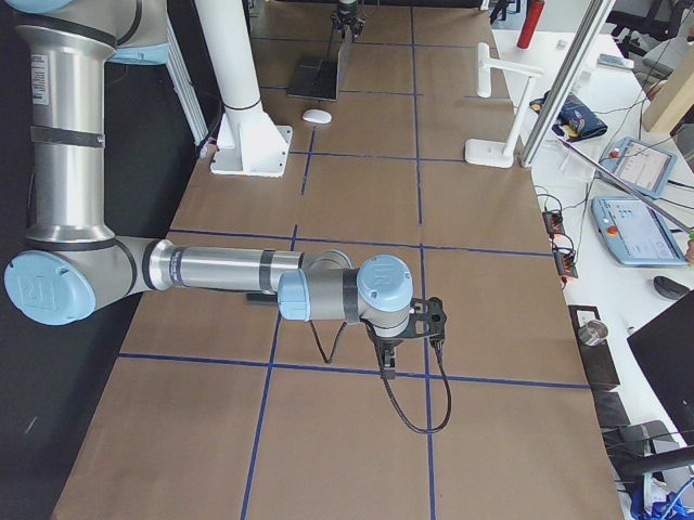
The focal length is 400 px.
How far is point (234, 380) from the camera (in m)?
1.003
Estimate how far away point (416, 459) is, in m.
0.902
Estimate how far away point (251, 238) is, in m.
1.251
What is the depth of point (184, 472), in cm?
88.9
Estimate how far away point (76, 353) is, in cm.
102.1
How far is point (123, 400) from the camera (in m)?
0.977
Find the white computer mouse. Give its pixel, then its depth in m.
(316, 116), 1.578 m
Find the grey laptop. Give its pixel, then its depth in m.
(317, 79), 1.747 m
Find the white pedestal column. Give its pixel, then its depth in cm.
(249, 142), 137.8 cm
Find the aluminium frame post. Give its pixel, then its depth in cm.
(593, 18), 102.1 cm
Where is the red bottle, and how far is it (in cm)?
(531, 16), 200.2 cm
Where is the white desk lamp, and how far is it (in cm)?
(480, 152), 145.6 cm
